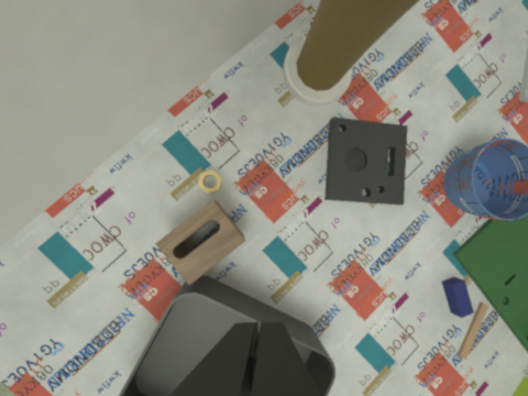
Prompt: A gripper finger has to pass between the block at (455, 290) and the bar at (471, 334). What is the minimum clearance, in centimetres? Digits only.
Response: 2.2

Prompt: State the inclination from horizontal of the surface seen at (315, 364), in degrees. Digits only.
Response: 90

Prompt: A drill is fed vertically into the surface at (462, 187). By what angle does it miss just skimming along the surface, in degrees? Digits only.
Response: 4

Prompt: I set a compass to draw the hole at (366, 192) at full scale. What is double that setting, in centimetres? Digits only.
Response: 1.2

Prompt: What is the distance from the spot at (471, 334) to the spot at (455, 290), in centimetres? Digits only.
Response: 7.9

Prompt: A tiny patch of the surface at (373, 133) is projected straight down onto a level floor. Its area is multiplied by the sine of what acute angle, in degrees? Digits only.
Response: 90

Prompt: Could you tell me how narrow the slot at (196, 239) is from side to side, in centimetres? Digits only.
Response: 1.5

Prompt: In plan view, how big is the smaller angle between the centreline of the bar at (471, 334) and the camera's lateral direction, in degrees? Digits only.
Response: 62

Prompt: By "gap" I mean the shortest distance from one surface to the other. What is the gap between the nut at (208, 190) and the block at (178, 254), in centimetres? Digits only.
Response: 1.2

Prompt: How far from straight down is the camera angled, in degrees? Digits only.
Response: 5

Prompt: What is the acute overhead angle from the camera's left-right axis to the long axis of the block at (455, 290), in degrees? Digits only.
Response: 73

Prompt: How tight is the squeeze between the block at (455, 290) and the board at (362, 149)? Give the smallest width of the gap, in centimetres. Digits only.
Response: 12.7

